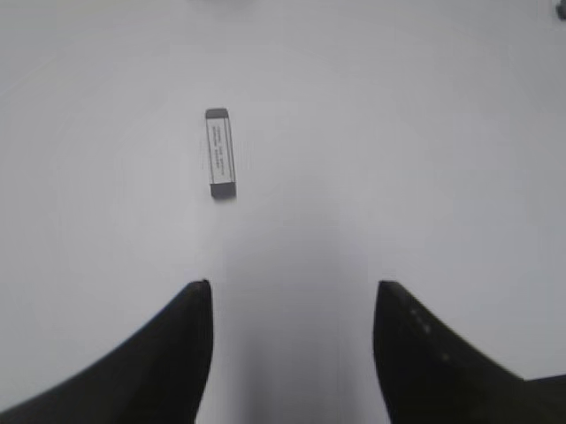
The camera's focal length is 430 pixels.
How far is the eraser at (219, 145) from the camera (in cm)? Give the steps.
Physical size ≈ 5.6 cm
Edge pixels: (217, 109), (224, 198)
Apparent size = √((224 - 217)² + (198 - 109)²) = 89 px
Depth = focal length × physical size / apparent size = 430 × 5.6 / 89 = 27.1 cm
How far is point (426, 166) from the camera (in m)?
0.27
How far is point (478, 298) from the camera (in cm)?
25.4
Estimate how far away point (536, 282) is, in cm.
25.8
